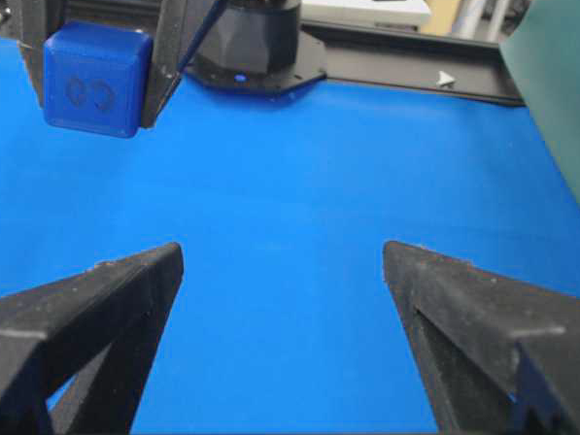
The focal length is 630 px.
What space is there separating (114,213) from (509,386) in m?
0.48

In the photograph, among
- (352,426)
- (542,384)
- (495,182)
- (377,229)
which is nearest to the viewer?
(542,384)

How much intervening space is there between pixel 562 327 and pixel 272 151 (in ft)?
1.85

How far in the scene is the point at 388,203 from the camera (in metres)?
0.61

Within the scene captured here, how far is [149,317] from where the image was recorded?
0.441ft

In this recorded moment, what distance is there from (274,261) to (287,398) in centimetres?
13.2

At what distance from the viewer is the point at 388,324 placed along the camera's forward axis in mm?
495

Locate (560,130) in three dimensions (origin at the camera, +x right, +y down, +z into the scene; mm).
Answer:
(300, -97, 701)

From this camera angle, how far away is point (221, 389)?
1.386ft

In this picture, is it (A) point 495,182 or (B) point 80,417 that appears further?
(A) point 495,182

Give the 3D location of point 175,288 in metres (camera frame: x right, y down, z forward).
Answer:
(-0.028, 0.017, 0.152)

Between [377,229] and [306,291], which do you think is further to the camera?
[377,229]

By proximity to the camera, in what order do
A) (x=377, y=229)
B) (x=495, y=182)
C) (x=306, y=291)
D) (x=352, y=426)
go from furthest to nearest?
(x=495, y=182)
(x=377, y=229)
(x=306, y=291)
(x=352, y=426)

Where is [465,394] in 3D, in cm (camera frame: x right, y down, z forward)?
(3.3, 3.4, 12.0)

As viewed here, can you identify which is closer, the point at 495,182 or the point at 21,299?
the point at 21,299

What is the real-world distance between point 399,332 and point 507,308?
0.40m

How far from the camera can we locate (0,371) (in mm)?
79

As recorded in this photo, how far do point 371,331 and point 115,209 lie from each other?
238 mm

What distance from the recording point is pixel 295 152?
0.65m

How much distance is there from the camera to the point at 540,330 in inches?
3.49

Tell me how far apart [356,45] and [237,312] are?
486 mm

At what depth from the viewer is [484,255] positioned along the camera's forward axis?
0.57 m

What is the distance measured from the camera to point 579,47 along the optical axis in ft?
2.28
